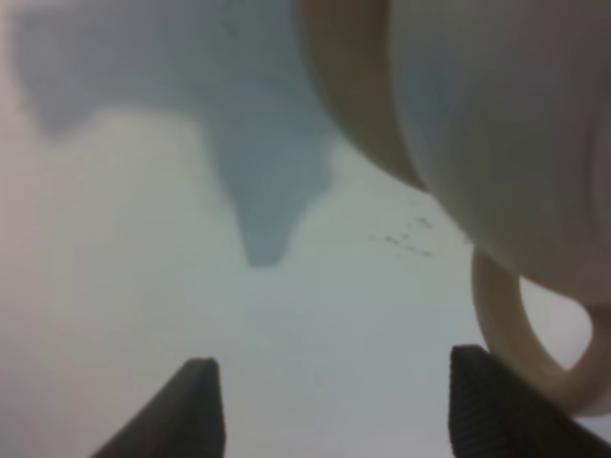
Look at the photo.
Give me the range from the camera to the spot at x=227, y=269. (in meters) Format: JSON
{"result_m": 0.152}
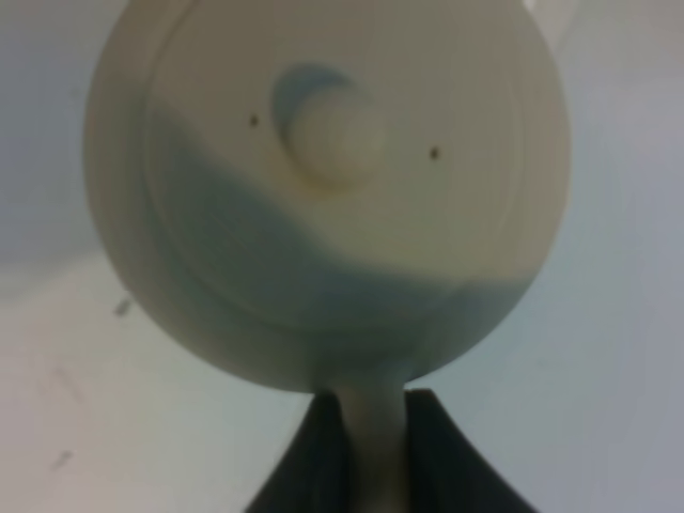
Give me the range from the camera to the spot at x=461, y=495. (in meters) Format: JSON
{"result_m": 0.082}
